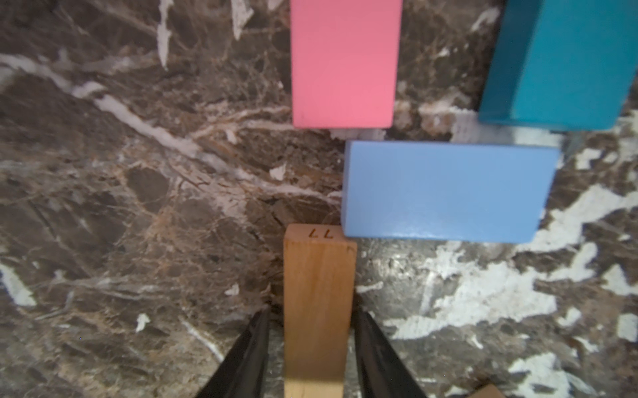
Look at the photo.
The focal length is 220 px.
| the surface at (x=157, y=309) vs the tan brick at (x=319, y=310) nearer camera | tan brick at (x=319, y=310) |
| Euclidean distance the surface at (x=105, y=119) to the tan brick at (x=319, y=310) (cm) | 10.1 |
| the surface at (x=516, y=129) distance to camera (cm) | 7.6 |
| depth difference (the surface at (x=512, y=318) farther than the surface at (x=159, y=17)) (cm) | 2.3 |
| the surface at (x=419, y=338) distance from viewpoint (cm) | 9.9 |
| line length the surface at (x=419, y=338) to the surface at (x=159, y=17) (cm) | 15.2 |
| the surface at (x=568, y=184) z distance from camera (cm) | 8.1 |
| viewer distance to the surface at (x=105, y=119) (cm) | 8.0 |
